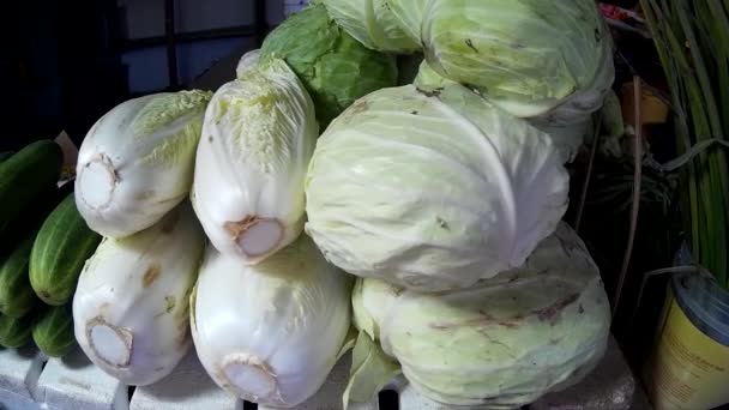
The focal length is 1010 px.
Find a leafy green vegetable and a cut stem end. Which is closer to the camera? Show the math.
Leafy green vegetable: pixel (433, 187), depth ≈ 80.2 cm
Cut stem end: pixel (257, 235), depth ≈ 88.8 cm
Compare the depths: 80.2 < 88.8
Answer: leafy green vegetable
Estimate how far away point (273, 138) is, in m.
0.914
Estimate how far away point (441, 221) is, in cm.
80.0
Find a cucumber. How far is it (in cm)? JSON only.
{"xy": [60, 253], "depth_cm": 101.1}
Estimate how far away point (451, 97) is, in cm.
86.5
